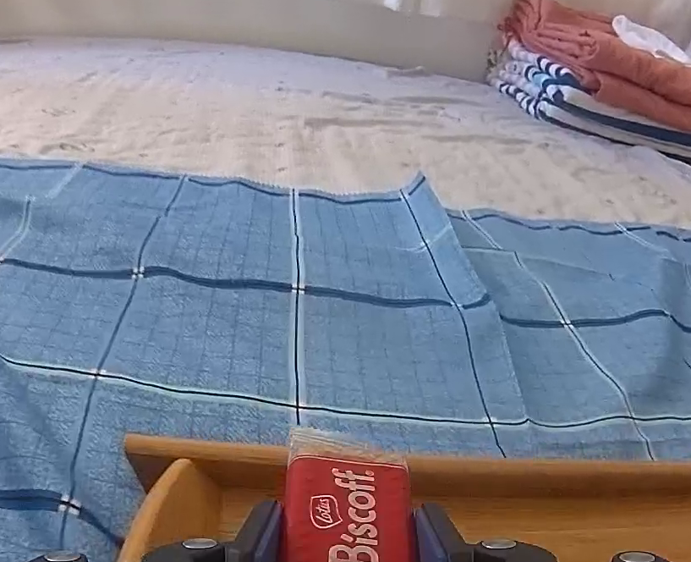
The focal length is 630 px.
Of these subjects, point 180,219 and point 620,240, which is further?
point 620,240

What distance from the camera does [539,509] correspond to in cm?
27.7

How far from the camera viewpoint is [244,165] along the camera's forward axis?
0.662 m

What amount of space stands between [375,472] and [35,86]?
947 mm

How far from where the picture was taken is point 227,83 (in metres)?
1.007

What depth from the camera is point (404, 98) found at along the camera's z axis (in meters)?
1.120

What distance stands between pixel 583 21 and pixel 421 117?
0.624 meters

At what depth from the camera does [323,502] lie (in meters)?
0.135

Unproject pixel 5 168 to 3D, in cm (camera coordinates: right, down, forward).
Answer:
(-32.9, -11.8, 54.6)

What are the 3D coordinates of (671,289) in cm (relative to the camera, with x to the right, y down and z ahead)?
(30.7, 0.1, 54.1)

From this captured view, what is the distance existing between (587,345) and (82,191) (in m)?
0.426

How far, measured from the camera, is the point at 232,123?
0.798 metres

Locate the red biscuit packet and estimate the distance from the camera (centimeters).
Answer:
(348, 537), 12.8 centimeters

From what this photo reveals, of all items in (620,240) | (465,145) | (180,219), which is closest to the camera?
(180,219)

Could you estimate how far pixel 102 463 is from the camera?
26.0 centimetres

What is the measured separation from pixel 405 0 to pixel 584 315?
109.7 cm

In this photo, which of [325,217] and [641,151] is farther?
[641,151]

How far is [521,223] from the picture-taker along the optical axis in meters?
0.646
